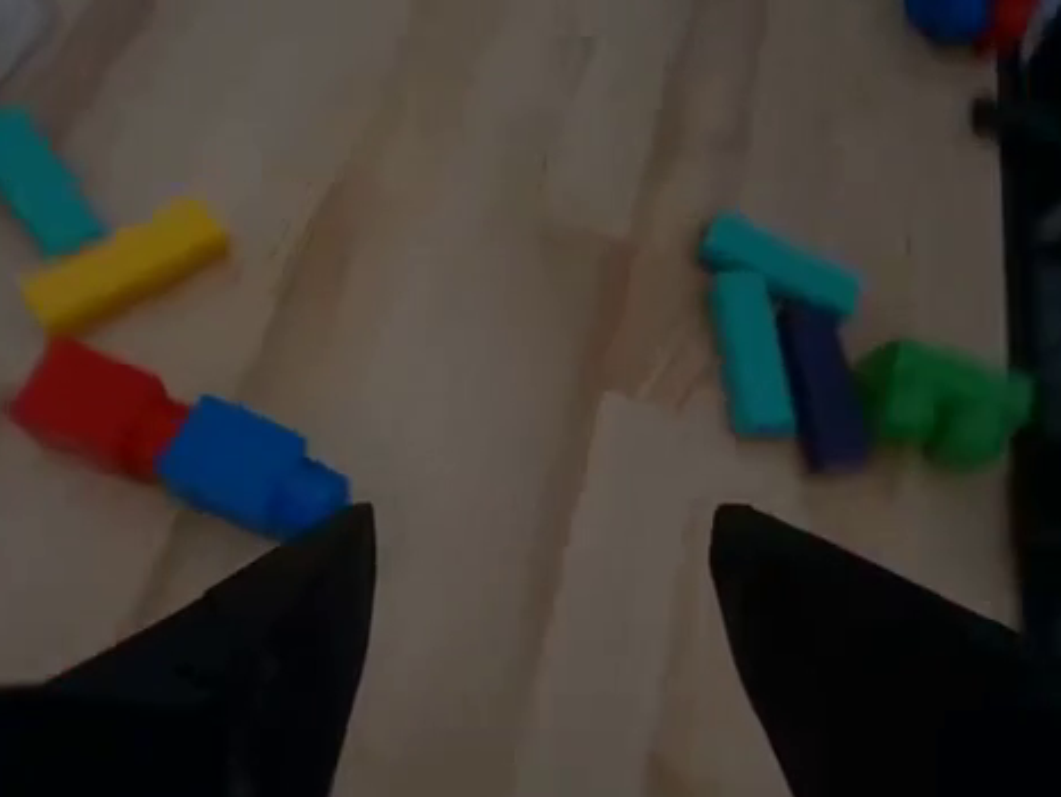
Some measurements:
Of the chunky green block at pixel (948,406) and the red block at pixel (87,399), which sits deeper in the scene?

The chunky green block.

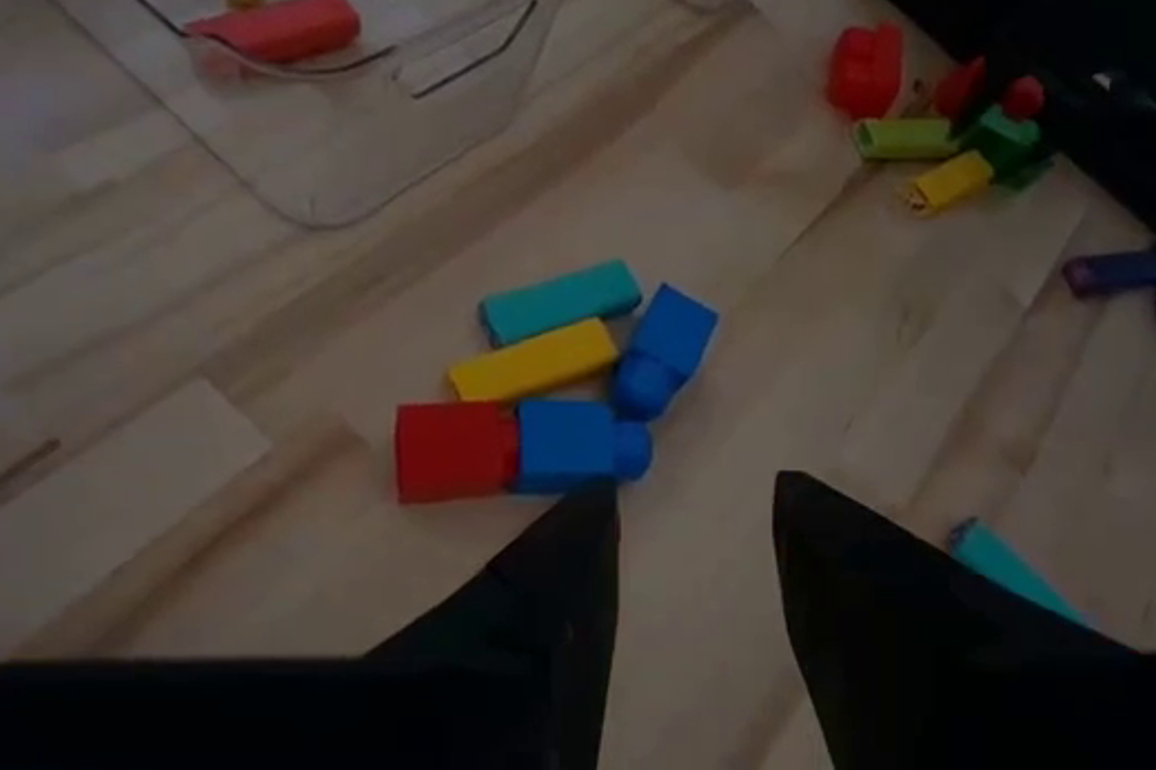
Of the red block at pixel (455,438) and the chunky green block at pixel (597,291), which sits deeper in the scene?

The chunky green block.

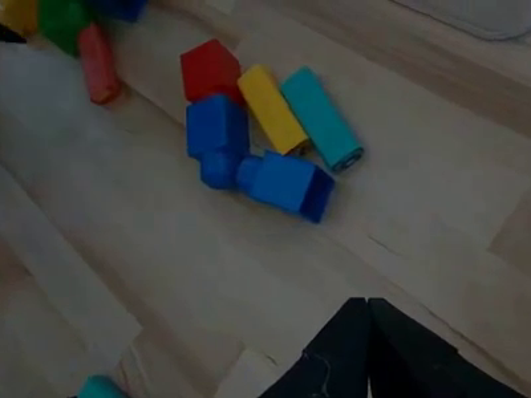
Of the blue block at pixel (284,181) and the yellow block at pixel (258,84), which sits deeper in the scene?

The yellow block.

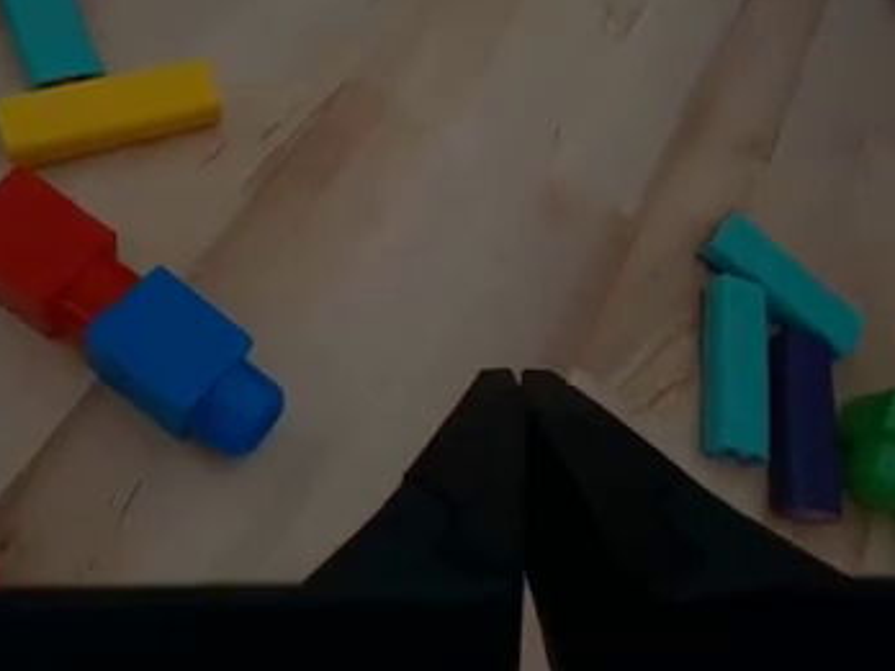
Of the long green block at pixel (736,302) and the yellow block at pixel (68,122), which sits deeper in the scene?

The long green block.

